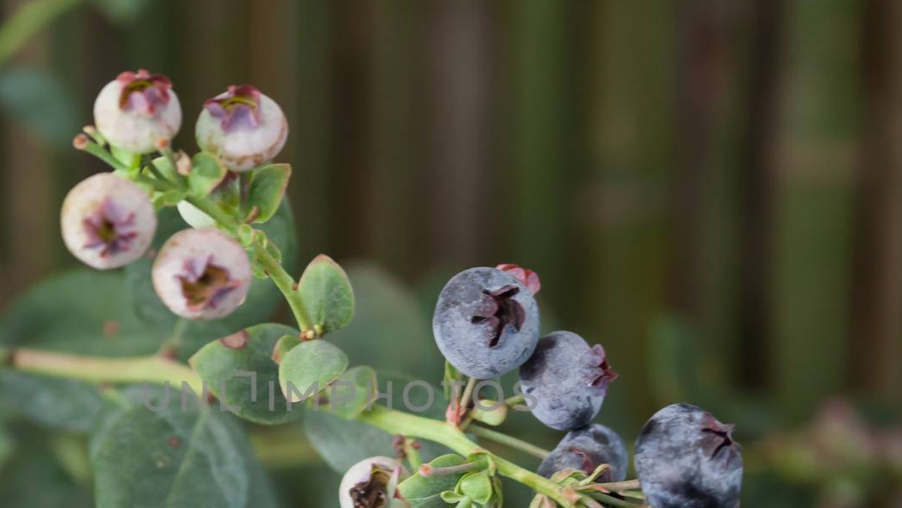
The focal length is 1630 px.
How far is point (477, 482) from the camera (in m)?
0.191
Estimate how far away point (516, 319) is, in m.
0.193
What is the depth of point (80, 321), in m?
0.269
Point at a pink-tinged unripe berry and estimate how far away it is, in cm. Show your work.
Pixel: (202, 273)
Opposite edges: (152, 271), (250, 277)
Size in pixels = √((250 − 152)² + (277 − 271)²) = 98 px
Physical size ≈ 1.1 cm
Depth = focal length × physical size / size in pixels = 1630 × 1.1 / 98 = 18.3 cm
